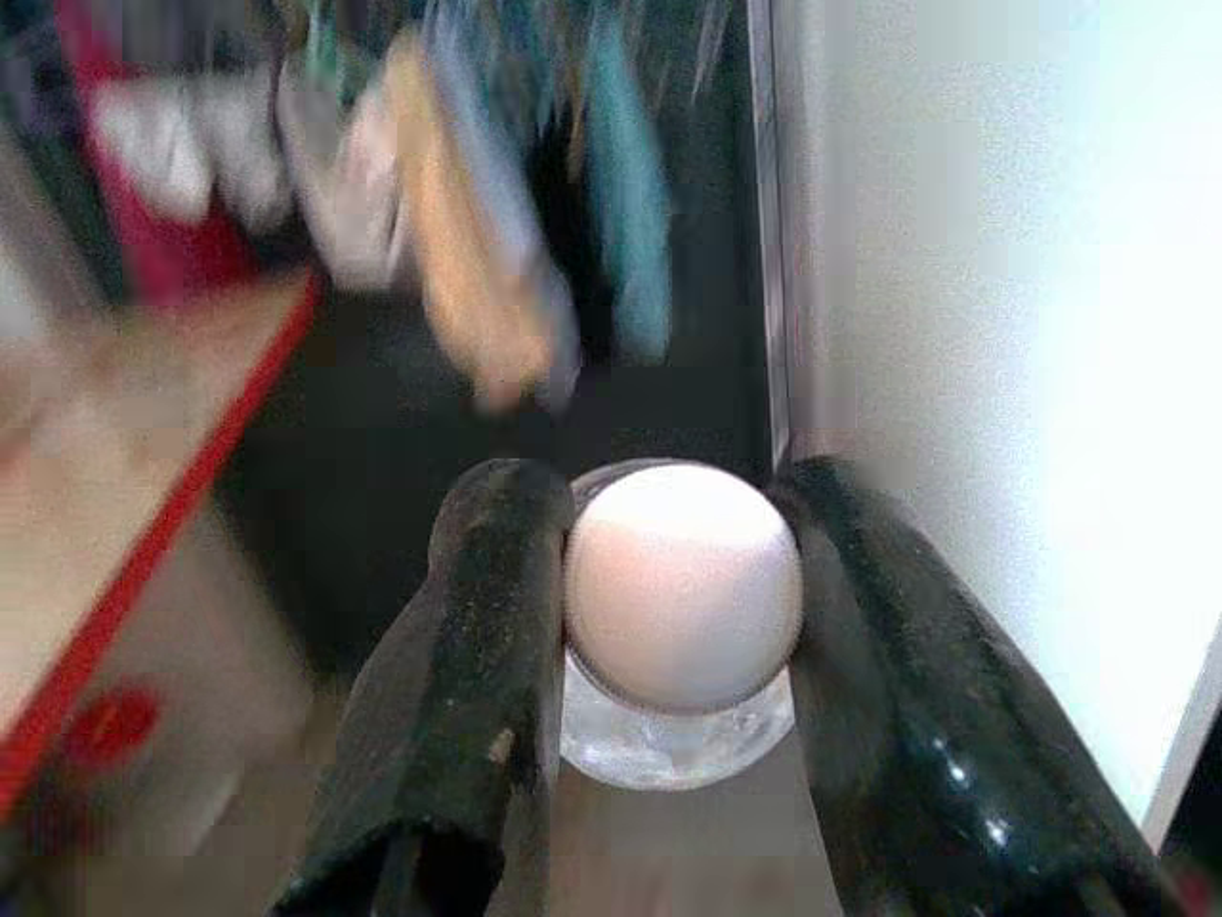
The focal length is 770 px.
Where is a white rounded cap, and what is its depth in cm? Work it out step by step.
Pixel: (680, 562)
Edges: (683, 465), (683, 711)
Apparent span = 711 - 465 = 246 px
True span ≈ 2.7 cm
Depth = focal length * true span / apparent span = 770 * 2.7 / 246 = 8.5 cm
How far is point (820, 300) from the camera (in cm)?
89.9
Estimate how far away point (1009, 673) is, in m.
0.061
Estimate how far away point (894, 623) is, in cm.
6.5
